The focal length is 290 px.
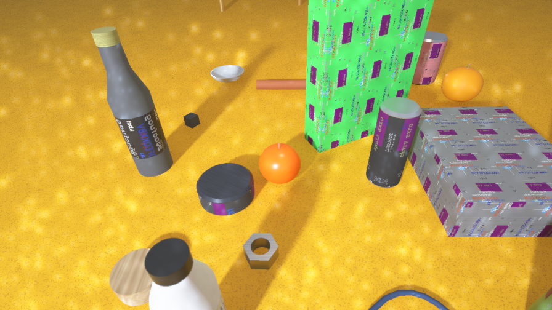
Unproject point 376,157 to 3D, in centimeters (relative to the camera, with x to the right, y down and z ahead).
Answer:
(14.8, 0.4, 43.2)

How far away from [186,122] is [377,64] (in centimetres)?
38.5

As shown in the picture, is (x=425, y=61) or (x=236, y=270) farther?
(x=425, y=61)

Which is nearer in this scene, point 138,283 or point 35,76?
point 138,283

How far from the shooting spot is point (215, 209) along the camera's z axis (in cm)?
41.6

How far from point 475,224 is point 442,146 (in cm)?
11.6

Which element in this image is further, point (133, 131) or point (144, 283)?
point (133, 131)

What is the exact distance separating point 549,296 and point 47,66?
4.074 ft

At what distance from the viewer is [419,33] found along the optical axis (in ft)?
1.563

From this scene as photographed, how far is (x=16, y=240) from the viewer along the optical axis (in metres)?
0.406

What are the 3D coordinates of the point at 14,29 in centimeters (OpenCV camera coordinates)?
(-114.1, -54.7, 128.0)

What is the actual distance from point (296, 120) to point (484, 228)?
372 millimetres

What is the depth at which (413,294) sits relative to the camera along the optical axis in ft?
1.065

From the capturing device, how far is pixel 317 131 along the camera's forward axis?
1.684 ft

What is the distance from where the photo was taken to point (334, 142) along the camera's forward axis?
0.534 m

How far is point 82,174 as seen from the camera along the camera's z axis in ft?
1.672

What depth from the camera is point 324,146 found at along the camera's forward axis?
1.734ft
